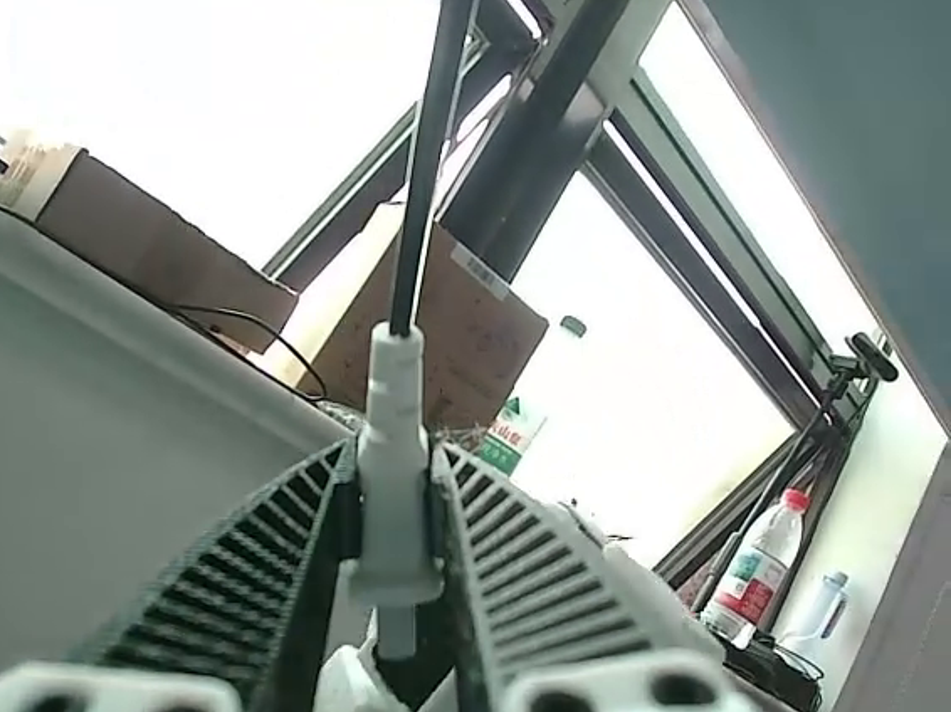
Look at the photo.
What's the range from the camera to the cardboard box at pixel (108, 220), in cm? 41.6 centimeters.
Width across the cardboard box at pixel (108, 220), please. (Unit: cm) 4.6 centimeters.
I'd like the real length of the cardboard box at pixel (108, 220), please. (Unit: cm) 13.9 centimeters.
